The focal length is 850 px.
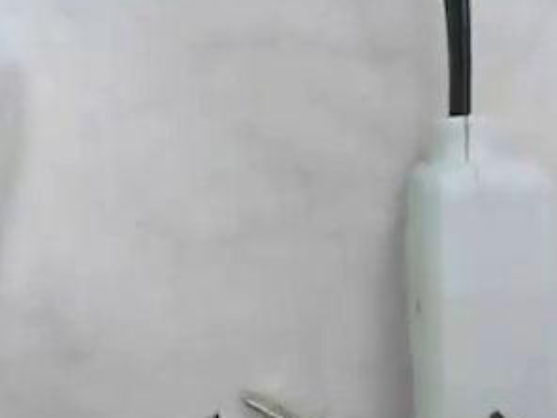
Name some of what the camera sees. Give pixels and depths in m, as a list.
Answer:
- table [177,127]: 0.162 m

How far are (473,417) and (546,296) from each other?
2.8 cm

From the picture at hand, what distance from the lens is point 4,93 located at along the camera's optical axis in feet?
0.493

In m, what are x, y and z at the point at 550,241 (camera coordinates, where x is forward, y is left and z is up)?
(0.154, -0.049, -0.006)

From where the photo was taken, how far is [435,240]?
0.155m

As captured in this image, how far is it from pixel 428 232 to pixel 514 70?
0.033m

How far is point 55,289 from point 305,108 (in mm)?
61

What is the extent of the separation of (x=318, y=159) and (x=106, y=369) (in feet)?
0.200

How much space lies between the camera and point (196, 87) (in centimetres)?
16.1

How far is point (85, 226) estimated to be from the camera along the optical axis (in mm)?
166

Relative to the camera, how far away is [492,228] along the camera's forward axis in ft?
0.501

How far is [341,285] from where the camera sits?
0.548 ft

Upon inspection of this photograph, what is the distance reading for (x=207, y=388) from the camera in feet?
0.564

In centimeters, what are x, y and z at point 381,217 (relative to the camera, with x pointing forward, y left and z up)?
(16.4, -2.0, -0.2)

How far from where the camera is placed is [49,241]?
0.546ft
